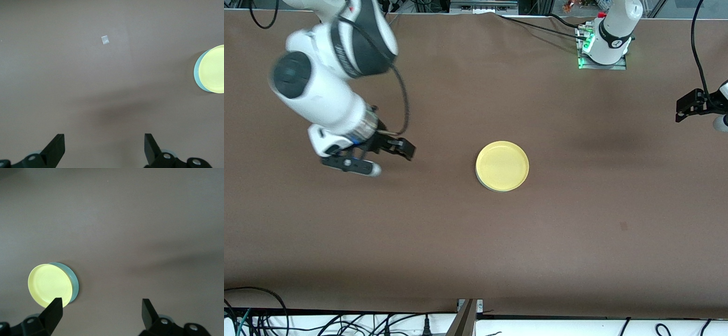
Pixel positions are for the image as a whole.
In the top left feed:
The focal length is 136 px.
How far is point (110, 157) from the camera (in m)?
0.61
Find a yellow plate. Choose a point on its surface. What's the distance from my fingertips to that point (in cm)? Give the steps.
Where the fingertips would meet: pixel (104, 136), depth ~ 16.4 cm
Yellow plate: pixel (214, 69), depth ~ 52.2 cm
Ahead = object depth - fingertip depth = 52.2 - 16.4 = 35.8 cm
Right of the fingertips ~ 40.2 cm
Down from the fingertips ~ -12.5 cm
Straight-line distance = sqrt(ahead**2 + right**2 + down**2) = sqrt(35.8**2 + 40.2**2 + (-12.5)**2) = 55.3 cm
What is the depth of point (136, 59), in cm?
53.6
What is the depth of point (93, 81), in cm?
55.5
